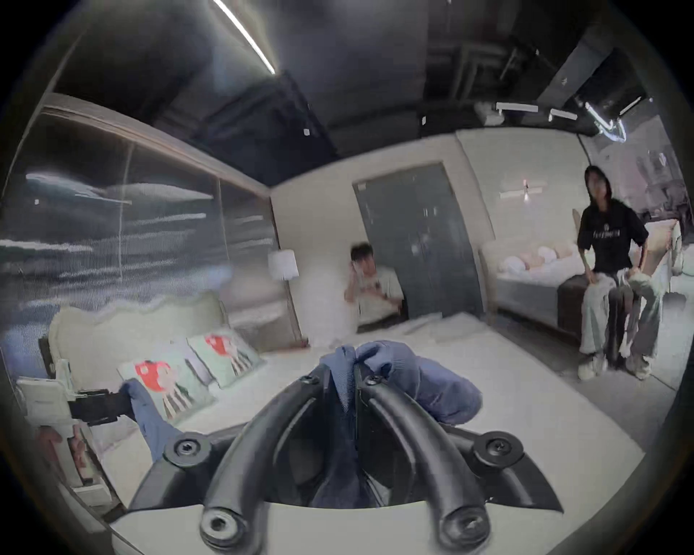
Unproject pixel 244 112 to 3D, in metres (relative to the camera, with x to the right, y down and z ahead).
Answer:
(-1.471, -2.392, 2.077)

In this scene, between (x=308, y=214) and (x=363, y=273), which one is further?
(x=308, y=214)

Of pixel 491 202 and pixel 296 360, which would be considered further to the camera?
pixel 491 202

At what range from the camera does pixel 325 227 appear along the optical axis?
3.03 metres

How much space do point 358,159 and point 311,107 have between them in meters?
1.31

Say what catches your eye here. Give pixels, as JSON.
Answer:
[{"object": "shirt", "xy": [432, 387]}]

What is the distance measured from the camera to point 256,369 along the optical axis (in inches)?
47.33

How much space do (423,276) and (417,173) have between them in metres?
1.54

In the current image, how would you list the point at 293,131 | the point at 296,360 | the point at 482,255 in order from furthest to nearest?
1. the point at 293,131
2. the point at 482,255
3. the point at 296,360

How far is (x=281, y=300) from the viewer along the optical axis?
110.79 inches

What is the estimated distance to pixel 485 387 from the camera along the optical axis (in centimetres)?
49.7

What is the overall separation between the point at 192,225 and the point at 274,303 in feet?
4.75

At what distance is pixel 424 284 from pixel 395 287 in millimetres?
1287

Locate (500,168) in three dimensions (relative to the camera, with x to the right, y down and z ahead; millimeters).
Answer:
(2457, -1770, 2375)

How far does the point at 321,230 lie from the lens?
3.04m

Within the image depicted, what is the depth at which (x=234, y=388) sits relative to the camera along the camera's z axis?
37.16 inches

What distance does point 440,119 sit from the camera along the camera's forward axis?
8.336 ft

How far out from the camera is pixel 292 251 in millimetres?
2435
